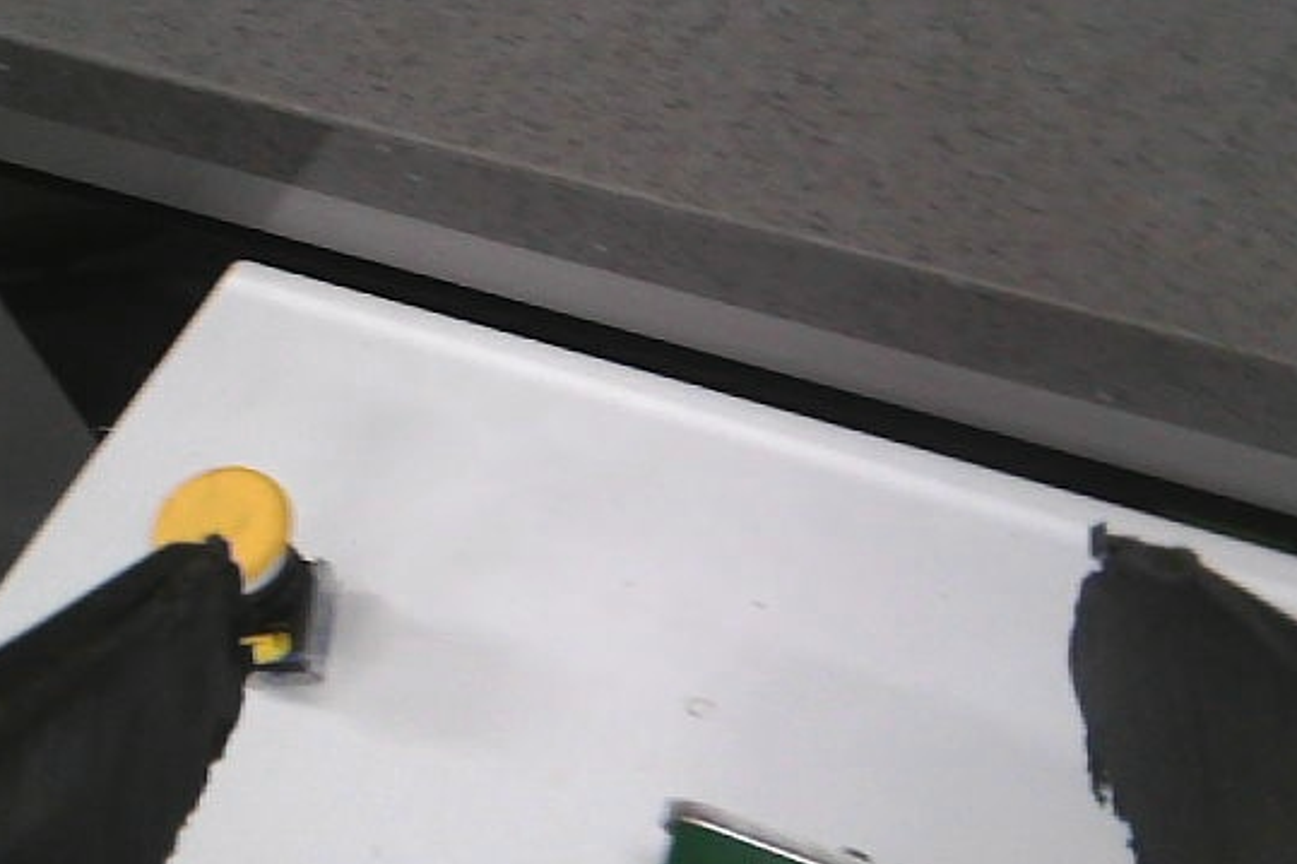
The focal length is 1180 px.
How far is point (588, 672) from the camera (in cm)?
37.6
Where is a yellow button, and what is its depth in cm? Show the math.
Position in the image: (239, 504)
Endpoints: (172, 493), (288, 542)
Apparent size = sqrt((288 - 172)^2 + (542 - 493)^2) = 126 px
True size ≈ 3.7 cm
Distance = focal length * true size / apparent size = 1180 * 3.7 / 126 = 34.7 cm
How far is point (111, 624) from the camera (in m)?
0.081
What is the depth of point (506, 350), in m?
0.456
